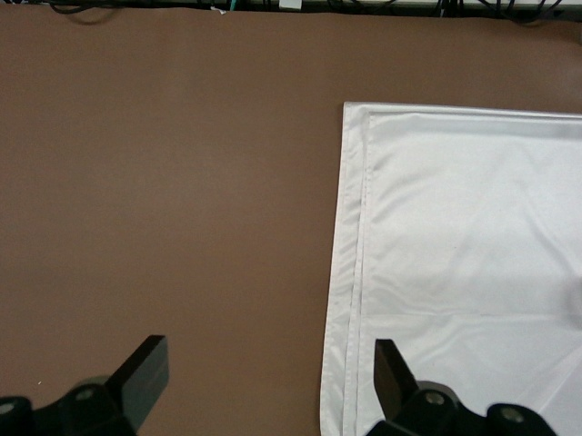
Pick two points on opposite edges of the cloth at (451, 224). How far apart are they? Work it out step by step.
Physical size ≈ 49.7 cm
Edge pixels: (451, 108), (451, 388)
Size in pixels = 388 − 108 = 280 px
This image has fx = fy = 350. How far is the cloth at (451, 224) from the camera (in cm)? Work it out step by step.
Depth = focal length × physical size ÷ size in pixels = 350 × 49.7 ÷ 280 = 62.1 cm
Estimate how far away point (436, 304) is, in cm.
62.3
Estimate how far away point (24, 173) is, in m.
0.631
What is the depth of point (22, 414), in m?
0.096
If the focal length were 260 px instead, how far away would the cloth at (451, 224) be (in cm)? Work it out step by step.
Depth = focal length × physical size ÷ size in pixels = 260 × 49.7 ÷ 280 = 46.1 cm
